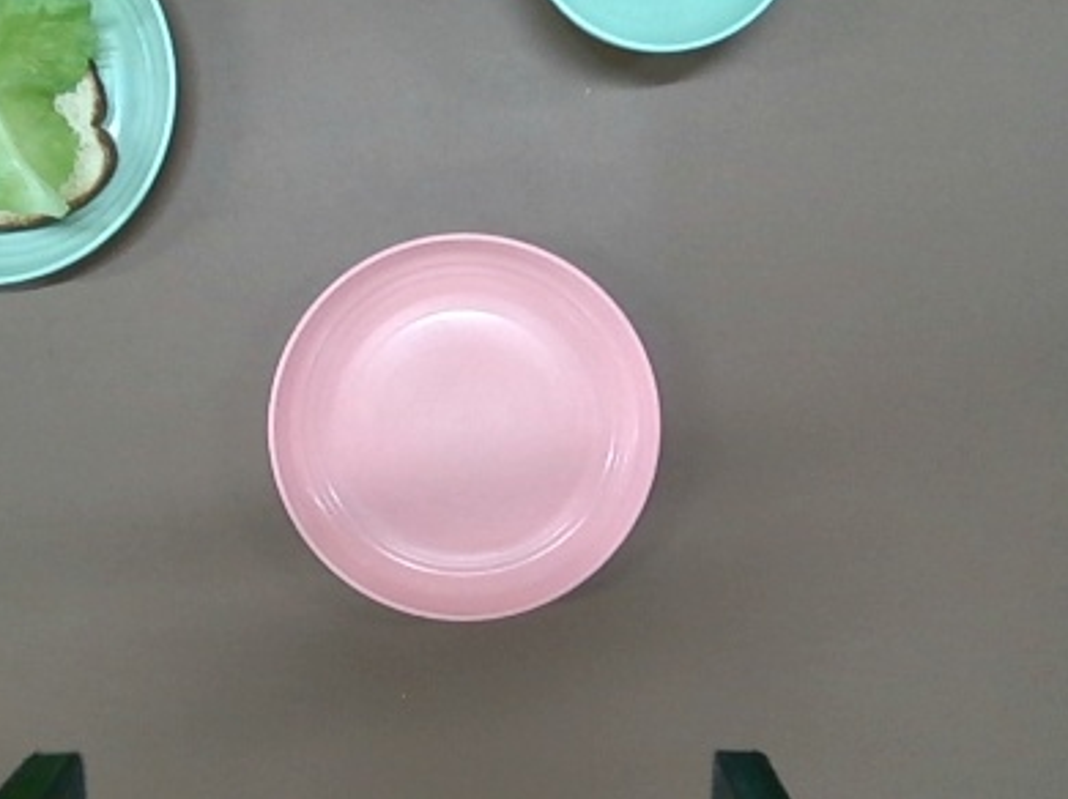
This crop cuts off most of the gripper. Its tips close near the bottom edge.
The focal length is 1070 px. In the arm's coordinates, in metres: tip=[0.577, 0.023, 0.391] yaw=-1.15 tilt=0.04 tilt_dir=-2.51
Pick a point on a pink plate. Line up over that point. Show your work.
Pink plate: pixel (464, 392)
Spot straight below the gripper: (443, 399)
Error right in the image ≈ 0.011 m
Error up in the image ≈ 0.003 m
Image right, in the arm's axes = (cos(yaw), sin(yaw)) = (cos(-1.15), sin(-1.15)) = (0.408, -0.913)
Image up, in the arm's axes = (-sin(yaw), cos(yaw)) = (0.913, 0.408)
Move = error right * image right + error up * image up = 0.011 * (0.408, -0.913) + 0.003 * (0.913, 0.408) = (0.007, -0.009) m
Goal = tip + move = (0.577, 0.023) + (0.007, -0.009) = (0.584, 0.014) m
Length of the move = sqrt(0.007^2 + (-0.009)^2) = 0.011 m
Lined up already (within 0.02 m)? 0.011 < 0.02, so yes
